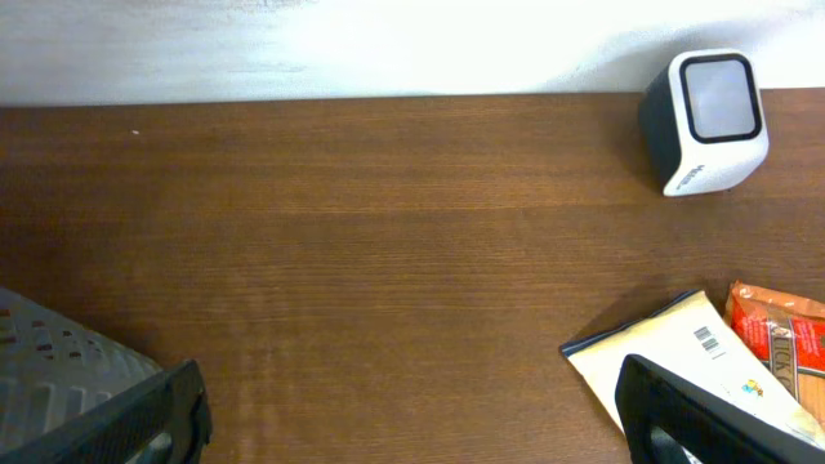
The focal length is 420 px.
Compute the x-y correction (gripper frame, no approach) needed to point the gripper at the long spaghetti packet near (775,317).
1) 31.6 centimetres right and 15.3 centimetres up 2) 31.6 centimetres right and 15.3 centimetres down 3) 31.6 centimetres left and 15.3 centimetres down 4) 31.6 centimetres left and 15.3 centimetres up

2

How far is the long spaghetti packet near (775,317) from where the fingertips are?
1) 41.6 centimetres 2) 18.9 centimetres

1

